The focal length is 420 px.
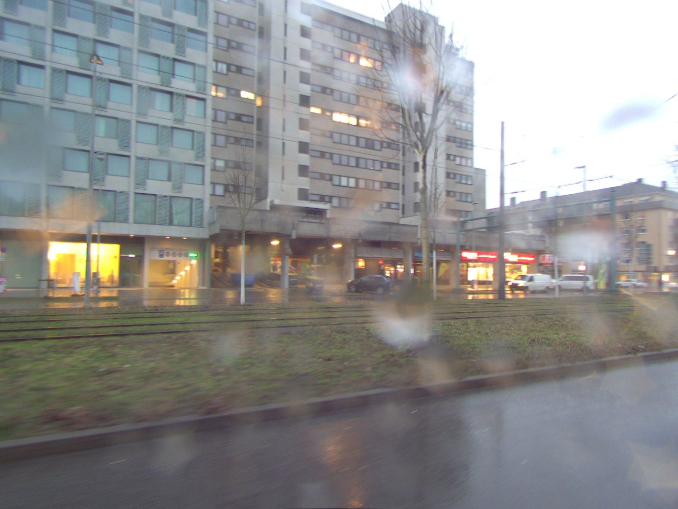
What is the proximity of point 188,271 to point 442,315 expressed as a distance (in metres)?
34.9

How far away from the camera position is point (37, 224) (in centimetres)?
3027

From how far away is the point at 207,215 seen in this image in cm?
3571

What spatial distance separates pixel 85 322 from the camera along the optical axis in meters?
9.32

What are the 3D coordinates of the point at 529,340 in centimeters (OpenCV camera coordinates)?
(358, 156, 786)

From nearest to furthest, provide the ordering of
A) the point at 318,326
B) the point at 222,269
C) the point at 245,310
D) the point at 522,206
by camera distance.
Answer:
the point at 318,326 < the point at 245,310 < the point at 522,206 < the point at 222,269

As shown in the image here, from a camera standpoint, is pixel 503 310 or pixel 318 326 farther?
pixel 503 310

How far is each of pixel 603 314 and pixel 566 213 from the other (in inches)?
848

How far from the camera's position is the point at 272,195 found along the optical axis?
48792 mm

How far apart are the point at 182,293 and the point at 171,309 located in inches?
1045

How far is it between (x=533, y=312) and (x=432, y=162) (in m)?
8.66

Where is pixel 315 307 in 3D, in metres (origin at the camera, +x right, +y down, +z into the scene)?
(-0.76, 1.67, 13.61)

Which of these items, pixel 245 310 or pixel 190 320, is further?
pixel 245 310

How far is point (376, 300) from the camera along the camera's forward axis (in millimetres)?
17389

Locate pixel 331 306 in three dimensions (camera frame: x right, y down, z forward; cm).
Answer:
(-29, 177, 1487)

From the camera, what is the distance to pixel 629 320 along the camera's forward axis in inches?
473

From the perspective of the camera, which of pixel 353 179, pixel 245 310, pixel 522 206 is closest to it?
pixel 245 310

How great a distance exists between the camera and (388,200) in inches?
2349

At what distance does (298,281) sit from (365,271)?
911cm

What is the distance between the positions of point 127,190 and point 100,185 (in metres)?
1.88

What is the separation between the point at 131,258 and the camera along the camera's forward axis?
35240 mm

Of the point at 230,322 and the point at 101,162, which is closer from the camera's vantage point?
the point at 230,322

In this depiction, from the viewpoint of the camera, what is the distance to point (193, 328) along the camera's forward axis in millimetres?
7808
